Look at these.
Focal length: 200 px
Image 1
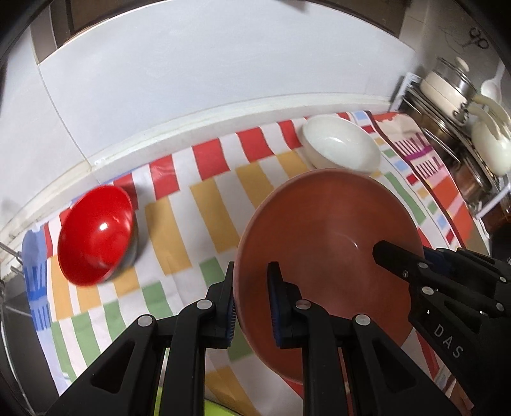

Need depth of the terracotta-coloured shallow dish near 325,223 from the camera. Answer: 142 mm
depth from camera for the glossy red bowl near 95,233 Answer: 191 mm
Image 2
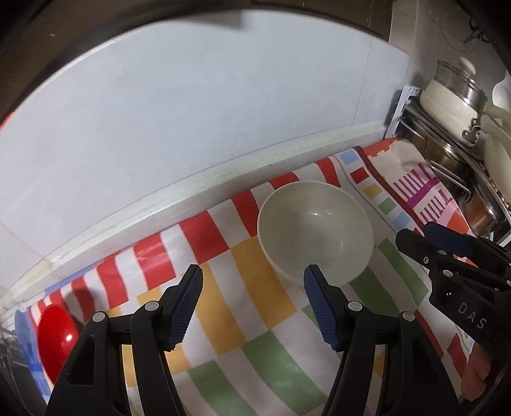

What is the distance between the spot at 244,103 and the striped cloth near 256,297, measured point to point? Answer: 216 mm
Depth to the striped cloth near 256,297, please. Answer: 205 mm
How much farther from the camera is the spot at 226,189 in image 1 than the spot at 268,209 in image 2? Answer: 46 mm
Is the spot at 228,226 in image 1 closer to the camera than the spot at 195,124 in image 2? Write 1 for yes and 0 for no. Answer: 0
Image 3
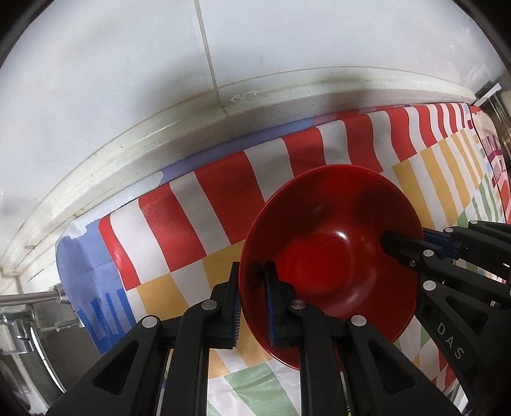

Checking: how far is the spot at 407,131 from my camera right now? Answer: 167 mm
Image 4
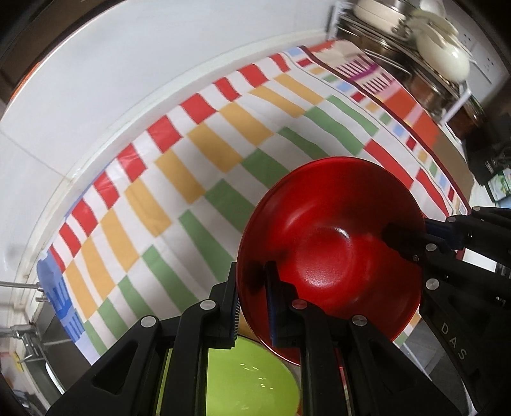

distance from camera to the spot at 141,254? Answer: 241 mm
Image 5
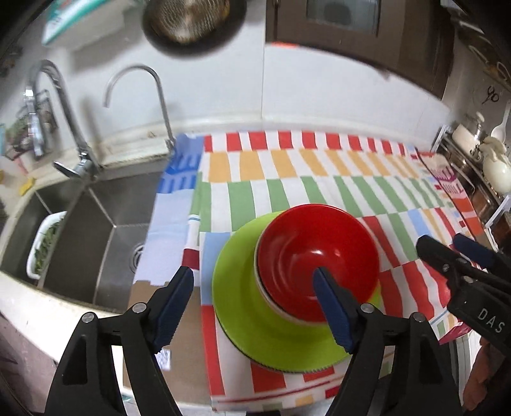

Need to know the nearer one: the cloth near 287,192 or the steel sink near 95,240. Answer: The cloth
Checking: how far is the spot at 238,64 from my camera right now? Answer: 351 mm
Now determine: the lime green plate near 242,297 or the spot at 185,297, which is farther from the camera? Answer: The lime green plate near 242,297
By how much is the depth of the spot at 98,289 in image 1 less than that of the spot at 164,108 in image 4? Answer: 97 mm
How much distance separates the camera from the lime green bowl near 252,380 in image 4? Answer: 184 mm
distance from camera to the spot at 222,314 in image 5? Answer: 194 mm
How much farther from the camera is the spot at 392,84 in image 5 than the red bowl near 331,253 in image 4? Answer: 231 mm
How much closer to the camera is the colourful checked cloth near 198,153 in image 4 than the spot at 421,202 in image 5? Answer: 75 mm
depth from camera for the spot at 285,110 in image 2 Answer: 225 mm
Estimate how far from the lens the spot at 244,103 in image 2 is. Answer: 191 mm
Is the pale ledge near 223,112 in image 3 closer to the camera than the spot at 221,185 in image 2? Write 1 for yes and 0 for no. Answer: 1
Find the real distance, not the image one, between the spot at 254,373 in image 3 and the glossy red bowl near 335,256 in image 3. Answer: 127 mm
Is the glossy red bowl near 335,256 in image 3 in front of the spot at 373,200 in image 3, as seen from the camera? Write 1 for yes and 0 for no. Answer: 0
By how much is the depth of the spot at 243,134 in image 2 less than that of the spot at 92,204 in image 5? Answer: 205 mm
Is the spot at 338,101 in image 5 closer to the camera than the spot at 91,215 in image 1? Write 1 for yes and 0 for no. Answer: 0
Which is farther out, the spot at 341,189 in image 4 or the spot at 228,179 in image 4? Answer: The spot at 228,179 in image 4
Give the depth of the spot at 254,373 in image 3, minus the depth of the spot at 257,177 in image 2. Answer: -133 mm
